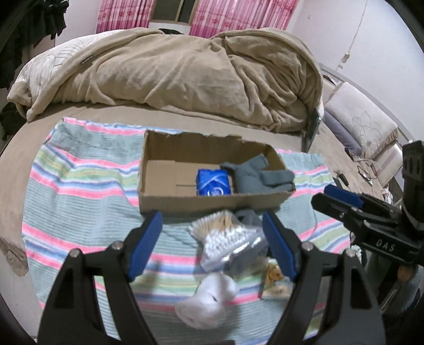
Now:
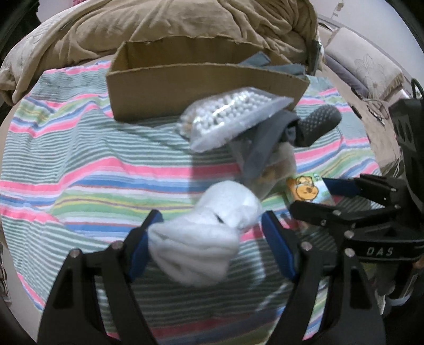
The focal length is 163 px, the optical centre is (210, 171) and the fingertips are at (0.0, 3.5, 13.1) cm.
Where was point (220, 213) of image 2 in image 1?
[215, 295]
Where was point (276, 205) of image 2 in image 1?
[251, 282]
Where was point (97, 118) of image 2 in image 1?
[124, 208]
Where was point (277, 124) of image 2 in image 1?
[256, 248]
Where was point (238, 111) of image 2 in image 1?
[232, 242]
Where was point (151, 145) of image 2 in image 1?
[169, 239]
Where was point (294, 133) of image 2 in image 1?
[266, 251]
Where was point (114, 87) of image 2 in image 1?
[146, 202]
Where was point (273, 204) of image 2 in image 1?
[249, 281]
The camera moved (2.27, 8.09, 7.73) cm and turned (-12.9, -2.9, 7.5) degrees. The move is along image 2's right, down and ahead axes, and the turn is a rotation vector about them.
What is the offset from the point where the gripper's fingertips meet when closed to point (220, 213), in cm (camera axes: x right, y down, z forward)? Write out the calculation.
Same point in image 1: (215, 295)
Lens distortion: too large to triangulate
Estimated depth ≈ 10.0 cm
Right of the camera = (x - centre x) × depth / focal length = (220 - 210) × 10.0 / 163 = 0.6 cm
Down from the camera = (y - centre y) × depth / focal length = (213 - 171) × 10.0 / 163 = 2.6 cm
Offset = (right, down, depth) - fingertips = (0.6, 2.6, 10.0) - (0.0, 3.5, 13.1) = (0.6, -0.9, -3.1) cm
Between the fingers? maybe
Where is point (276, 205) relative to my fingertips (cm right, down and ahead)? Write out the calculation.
Same point in image 1: (251, 282)
Lens distortion: too large to triangulate
Estimated depth ≈ 15.8 cm
Right of the camera ≈ 6.9 cm
Down from the camera ≈ 3.5 cm
Offset = (right, down, depth) - fingertips = (6.9, 3.5, 15.8) - (0.0, 3.5, 13.1) = (6.9, 0.0, 2.7) cm
Between the fingers? no
